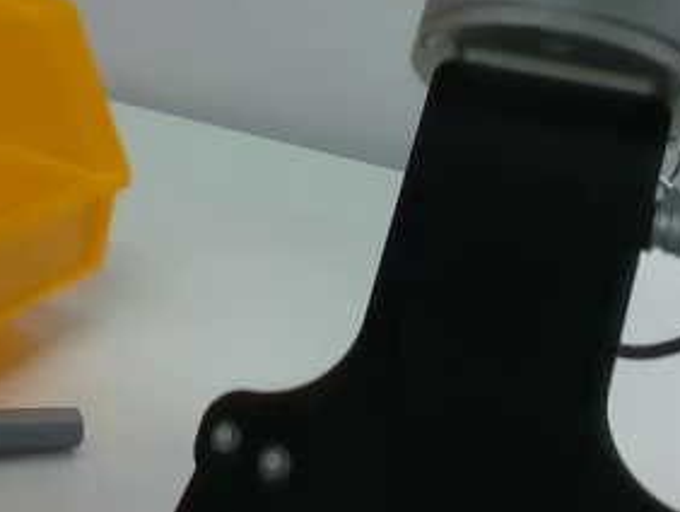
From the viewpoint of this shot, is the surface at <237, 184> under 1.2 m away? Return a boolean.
True
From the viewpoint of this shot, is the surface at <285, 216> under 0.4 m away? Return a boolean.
False
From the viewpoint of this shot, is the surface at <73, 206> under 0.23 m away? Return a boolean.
False
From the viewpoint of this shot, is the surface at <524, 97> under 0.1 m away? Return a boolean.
False
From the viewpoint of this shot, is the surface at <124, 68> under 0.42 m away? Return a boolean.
False
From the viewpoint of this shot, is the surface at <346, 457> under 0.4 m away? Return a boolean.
True
